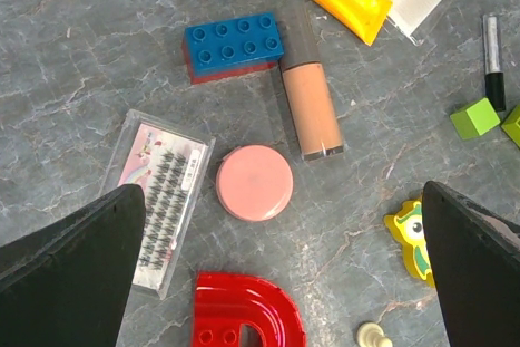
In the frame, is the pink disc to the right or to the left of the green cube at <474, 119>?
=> left
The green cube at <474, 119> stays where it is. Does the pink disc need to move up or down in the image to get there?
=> up
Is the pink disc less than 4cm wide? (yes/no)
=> no
